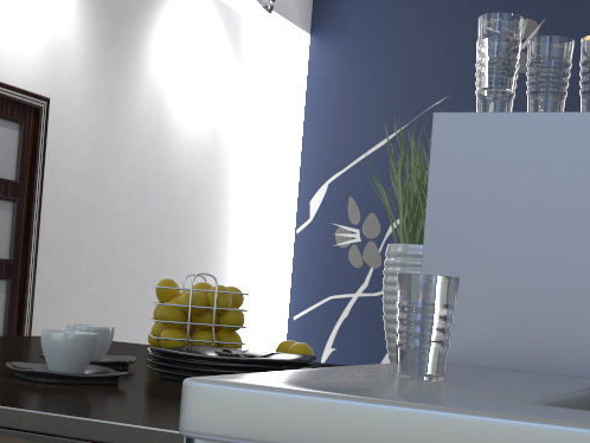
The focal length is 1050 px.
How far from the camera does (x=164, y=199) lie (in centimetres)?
745

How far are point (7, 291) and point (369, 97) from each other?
3.73 metres

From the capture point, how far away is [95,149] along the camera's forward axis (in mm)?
6683

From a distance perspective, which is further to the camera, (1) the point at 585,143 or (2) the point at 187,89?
(2) the point at 187,89

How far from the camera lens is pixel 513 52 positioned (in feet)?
5.44

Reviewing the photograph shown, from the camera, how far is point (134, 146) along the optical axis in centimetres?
709

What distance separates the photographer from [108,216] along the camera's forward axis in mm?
6834

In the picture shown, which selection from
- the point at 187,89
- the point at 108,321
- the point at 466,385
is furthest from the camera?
the point at 187,89

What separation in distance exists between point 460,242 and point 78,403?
0.70m

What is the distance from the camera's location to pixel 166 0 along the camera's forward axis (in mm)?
7394

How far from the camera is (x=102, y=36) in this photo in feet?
22.0

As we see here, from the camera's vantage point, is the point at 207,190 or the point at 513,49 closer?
the point at 513,49

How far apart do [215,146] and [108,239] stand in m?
1.56

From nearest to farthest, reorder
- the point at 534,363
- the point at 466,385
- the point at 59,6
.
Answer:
1. the point at 466,385
2. the point at 534,363
3. the point at 59,6

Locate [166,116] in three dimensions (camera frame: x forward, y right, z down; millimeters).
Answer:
(7445, -904, -732)

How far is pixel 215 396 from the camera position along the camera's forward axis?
962 millimetres

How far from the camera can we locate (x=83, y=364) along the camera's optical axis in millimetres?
1435

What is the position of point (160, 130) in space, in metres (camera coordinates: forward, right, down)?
(7.38, -0.94, -0.63)

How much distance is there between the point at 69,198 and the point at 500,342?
516 cm

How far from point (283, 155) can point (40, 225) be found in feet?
11.1

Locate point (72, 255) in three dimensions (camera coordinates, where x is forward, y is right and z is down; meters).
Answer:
(6.50, -1.38, 0.21)

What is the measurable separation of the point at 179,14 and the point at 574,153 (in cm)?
626

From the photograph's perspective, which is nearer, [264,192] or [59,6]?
[59,6]
